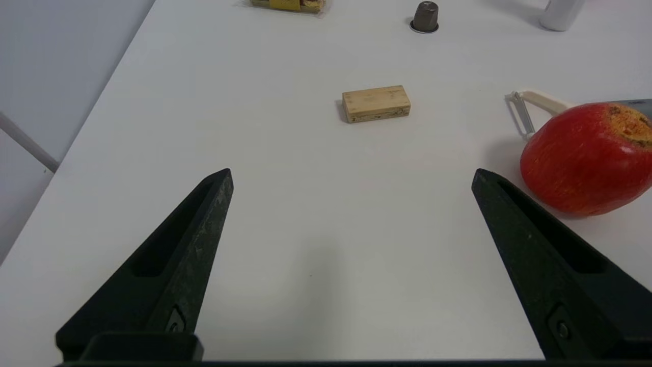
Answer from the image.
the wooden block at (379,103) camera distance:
0.31 m
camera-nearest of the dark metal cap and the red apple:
the red apple
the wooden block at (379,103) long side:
0.06 m
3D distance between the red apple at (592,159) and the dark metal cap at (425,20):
0.26 m
